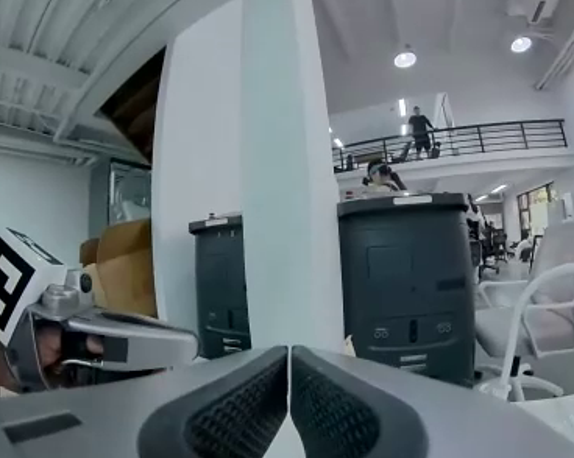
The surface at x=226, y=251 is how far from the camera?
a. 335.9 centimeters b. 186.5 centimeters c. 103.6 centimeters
c.
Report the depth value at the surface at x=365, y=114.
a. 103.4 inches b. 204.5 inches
b.
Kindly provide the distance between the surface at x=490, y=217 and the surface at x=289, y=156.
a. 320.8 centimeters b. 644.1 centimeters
b.
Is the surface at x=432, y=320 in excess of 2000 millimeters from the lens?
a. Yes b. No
b.
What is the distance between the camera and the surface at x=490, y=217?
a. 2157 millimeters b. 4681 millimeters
b.
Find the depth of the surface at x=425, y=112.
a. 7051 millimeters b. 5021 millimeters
b.
